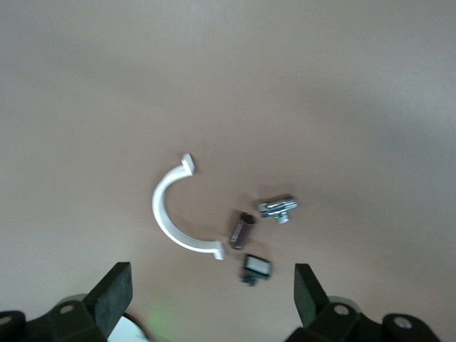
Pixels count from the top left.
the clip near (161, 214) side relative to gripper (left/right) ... Left
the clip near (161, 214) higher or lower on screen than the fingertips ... Higher
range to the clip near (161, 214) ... 48 centimetres
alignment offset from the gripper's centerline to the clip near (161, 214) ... 11 centimetres left; 4 centimetres down
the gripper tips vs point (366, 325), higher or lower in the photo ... Higher
